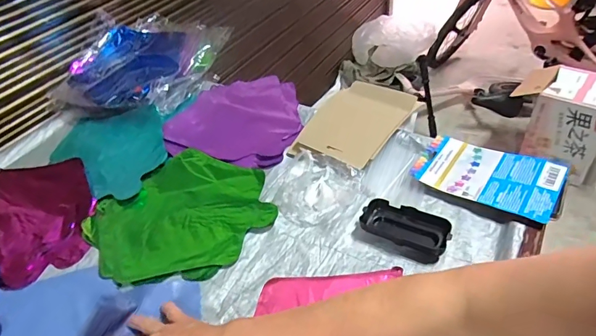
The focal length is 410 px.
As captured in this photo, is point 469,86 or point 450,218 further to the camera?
point 469,86

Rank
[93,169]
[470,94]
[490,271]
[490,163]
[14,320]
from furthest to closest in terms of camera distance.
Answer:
[470,94] > [93,169] > [490,163] > [14,320] > [490,271]

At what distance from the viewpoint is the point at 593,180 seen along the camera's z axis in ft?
5.068

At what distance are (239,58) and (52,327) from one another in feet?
6.205

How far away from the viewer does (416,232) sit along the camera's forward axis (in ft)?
1.757

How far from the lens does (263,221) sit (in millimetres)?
555

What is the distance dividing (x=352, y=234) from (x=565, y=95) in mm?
1200

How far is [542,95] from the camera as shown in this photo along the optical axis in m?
1.397

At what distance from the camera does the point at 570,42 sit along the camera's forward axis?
5.664ft

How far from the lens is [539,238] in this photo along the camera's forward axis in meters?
0.489

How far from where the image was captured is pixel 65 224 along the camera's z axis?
1.982 ft

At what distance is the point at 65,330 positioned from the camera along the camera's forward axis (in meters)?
0.495

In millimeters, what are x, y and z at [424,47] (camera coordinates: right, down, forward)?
(592, -566, 1918)

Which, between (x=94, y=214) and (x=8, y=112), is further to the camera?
(x=8, y=112)

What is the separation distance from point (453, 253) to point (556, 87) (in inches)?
47.43

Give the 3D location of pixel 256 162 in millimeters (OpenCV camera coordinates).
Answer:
(-68, -9, 673)

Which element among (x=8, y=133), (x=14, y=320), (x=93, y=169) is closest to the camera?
(x=14, y=320)

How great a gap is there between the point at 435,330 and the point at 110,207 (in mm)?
498

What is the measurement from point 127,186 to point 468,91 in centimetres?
163.4

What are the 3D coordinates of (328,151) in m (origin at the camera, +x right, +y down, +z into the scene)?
(0.047, -0.025, 0.633)

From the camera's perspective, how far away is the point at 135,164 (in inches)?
26.80

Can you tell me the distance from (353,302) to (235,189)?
0.296 metres

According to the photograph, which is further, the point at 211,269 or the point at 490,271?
the point at 211,269
